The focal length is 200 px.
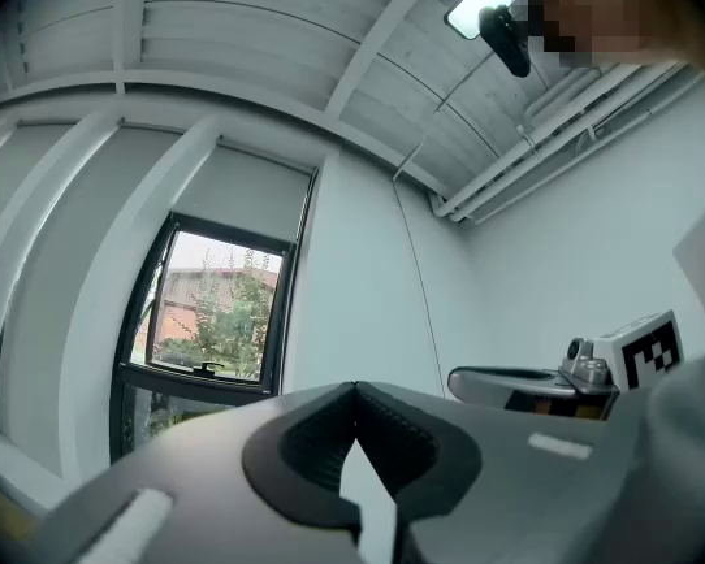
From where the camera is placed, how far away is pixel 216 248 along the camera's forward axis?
100.8 centimetres

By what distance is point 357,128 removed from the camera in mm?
1258

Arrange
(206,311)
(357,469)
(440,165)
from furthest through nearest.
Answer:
(440,165) > (206,311) > (357,469)

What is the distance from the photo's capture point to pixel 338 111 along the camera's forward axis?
1.063m

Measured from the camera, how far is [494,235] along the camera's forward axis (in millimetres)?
1546

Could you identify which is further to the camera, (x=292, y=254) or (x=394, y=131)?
(x=394, y=131)

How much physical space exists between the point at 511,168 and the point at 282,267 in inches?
72.69

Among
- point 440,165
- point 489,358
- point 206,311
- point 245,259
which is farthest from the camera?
point 440,165

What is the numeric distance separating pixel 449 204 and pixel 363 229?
3.146 ft

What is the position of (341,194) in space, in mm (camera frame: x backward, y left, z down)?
(-1139, 68, -535)

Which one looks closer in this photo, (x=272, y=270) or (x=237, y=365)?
(x=237, y=365)

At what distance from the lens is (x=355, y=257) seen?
98.9cm

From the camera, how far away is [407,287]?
109.5 centimetres

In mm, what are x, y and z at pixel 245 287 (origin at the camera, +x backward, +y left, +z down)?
(-1049, 615, 31)

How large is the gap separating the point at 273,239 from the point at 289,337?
545 millimetres

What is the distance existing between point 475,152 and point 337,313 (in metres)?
1.824

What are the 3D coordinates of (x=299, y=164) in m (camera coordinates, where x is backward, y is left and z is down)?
(-1.308, 0.388, -0.870)

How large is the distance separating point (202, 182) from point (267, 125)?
0.574 meters

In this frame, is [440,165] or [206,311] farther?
[440,165]

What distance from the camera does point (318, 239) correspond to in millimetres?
914

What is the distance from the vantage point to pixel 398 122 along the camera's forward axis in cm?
127.0

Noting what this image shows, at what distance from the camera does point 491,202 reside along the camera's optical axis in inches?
60.07

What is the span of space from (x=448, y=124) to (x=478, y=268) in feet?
4.173
